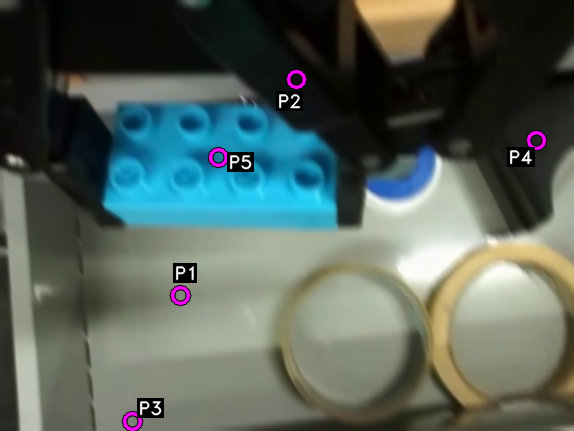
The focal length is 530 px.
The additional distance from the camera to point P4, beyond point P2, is 19.7 cm.
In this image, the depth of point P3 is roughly 31.3 cm.
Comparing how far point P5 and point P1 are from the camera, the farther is point P1.
